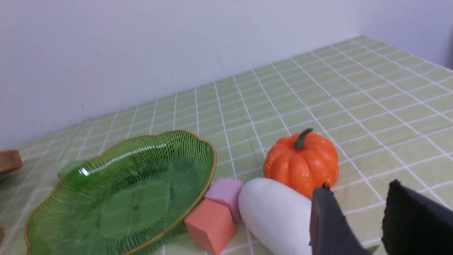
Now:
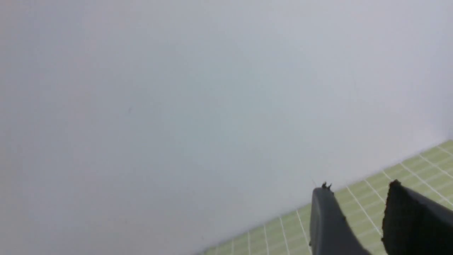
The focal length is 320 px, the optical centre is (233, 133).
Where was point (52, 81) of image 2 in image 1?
out of view
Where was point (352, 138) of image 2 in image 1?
[268, 10]
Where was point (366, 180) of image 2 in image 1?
[273, 63]
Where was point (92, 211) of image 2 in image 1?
out of view
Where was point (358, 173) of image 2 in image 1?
[266, 54]
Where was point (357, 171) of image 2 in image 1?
[266, 52]
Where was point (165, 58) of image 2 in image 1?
out of view
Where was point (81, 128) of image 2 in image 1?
out of view
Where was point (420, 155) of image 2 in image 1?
[331, 46]
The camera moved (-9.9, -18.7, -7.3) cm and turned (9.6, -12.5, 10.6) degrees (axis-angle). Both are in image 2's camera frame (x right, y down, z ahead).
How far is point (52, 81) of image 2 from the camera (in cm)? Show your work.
In image 1: out of view, so can't triangulate
Depth ≈ 68.4 cm
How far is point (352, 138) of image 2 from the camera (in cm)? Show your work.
In image 1: (268, 10)
Lens distortion: small
Without the rotation = (268, 10) rotated by (-9.6, 12.5, -10.6) degrees = (319, 54)
Shift in y = 54 − 138 = -84 px
Pixels from centre = 54 − 133 = -79 px
Depth = (focal length × move down − pixels from centre × move ahead) / shift = (320 × (-18.7) − (-79) × (-7.3)) / (-84) = (-5984 − 576.7) / (-84) = -6560.7 / (-84) = 78.1 cm
